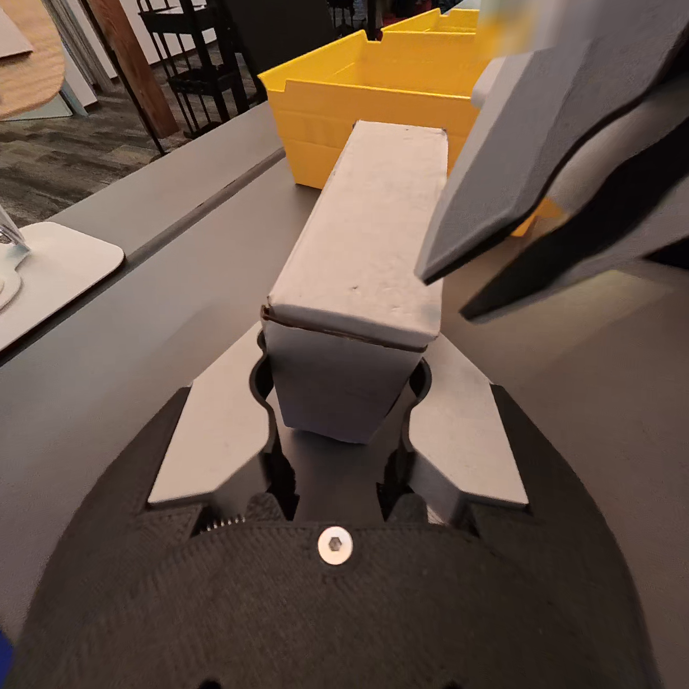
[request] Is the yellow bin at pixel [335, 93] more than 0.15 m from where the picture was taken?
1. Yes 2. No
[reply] 1. Yes
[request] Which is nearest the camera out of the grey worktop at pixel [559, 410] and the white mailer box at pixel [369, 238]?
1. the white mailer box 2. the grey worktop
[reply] 1. the white mailer box
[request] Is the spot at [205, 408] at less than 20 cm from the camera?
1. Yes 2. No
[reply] 1. Yes
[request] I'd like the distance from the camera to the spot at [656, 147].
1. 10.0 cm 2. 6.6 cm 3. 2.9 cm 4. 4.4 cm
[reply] 2. 6.6 cm
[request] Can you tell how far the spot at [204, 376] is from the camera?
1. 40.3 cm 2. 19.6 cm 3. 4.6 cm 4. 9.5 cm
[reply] 4. 9.5 cm
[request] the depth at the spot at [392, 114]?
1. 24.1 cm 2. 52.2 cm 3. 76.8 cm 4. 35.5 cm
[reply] 1. 24.1 cm
